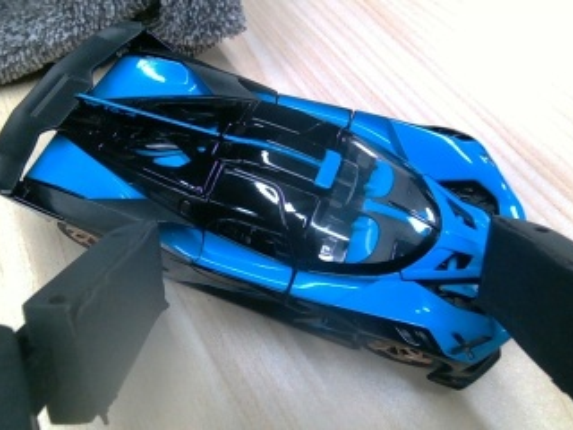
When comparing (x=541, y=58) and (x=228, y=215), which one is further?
(x=541, y=58)

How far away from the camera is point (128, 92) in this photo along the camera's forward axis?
0.384ft

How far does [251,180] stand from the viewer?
0.320ft

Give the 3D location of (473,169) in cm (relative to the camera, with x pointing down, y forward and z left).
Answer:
(-1.3, 11.0, -5.3)

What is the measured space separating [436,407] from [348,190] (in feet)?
0.203

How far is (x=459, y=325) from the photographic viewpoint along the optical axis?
8.7 centimetres

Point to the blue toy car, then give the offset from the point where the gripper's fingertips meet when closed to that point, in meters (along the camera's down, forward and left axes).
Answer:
(265, 223), offset (-0.007, -0.016, 0.014)

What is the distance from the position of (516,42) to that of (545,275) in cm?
14.8

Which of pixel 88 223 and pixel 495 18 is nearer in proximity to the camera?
pixel 88 223

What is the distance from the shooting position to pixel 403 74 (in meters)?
0.163

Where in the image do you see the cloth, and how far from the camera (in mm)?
(15, 34), 159 mm

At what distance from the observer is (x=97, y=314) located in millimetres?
63

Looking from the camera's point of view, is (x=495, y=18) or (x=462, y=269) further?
(x=495, y=18)

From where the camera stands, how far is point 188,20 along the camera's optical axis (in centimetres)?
14.7

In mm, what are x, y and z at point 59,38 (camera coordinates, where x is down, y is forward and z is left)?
(-71, 154, 91)

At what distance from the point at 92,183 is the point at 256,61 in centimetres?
9.4

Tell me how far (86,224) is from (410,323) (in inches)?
3.29

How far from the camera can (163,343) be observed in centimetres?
10.9

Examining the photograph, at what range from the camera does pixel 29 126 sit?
0.104 meters
